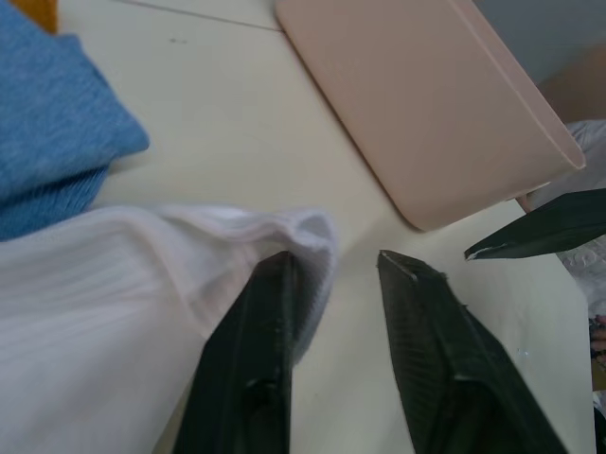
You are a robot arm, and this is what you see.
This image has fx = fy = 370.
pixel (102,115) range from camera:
5in.
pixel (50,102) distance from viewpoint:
4in.
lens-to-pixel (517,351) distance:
11in.
